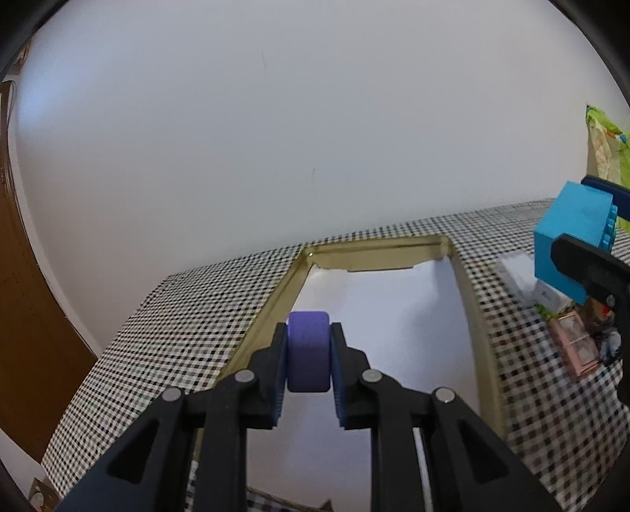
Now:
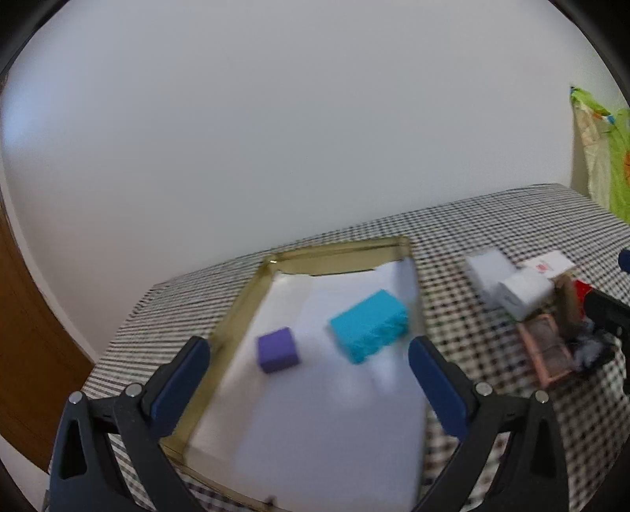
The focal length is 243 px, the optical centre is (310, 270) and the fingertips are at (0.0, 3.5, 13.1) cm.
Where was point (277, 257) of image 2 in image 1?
[314, 250]
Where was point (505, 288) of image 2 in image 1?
[544, 284]
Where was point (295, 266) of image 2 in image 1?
[332, 261]
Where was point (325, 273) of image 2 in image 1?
[362, 270]
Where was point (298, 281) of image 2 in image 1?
[334, 276]
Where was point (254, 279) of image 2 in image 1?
[291, 271]
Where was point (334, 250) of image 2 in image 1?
[371, 246]
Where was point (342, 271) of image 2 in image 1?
[380, 268]
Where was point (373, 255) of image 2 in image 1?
[412, 252]
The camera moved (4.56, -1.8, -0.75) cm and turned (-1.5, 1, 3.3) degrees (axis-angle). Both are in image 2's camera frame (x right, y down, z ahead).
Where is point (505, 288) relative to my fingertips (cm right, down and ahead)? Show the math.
In image 1: (544, 284)
Lens distortion: too large to triangulate
Depth ≈ 15.7 cm
Right of the camera ≈ 16.6 cm
Down from the camera ≈ 1.5 cm
Offset = (right, down, depth) − fingertips = (16.6, 1.5, 15.7) − (0.0, 3.5, 13.1) = (16.6, -2.0, 2.6) cm
Between the fingers? no
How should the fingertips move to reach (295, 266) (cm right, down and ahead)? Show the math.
In image 1: (332, 261)
Lens distortion: small
With the camera's turn undone = (332, 261) rotated by (1.5, -1, -3.3) degrees = (327, 254)
Shift in x = 327 − 295 = 32 px
Pixels from centre = 327 − 310 = 17 px
Depth = (focal length × move right − pixels from centre × move ahead) ÷ shift = (243 × 4.56 − 17 × (-0.75)) ÷ 32 = (1108.08 − (-12.75)) ÷ 32 = 1120.83 ÷ 32 = 35.0 cm
Right of the camera = (x − centre x) × depth ÷ focal length = (295 − 310) × 35.0 ÷ 243 = -2.2 cm
Down from the camera = (y − centre y) × depth ÷ focal length = (266 − 270) × 35.0 ÷ 243 = -0.6 cm
Offset = (right, down, depth) − fingertips = (-2.2, -0.6, 35.0) − (0.0, 3.5, 13.1) = (-2.2, -4.1, 21.9) cm
Between the fingers? no
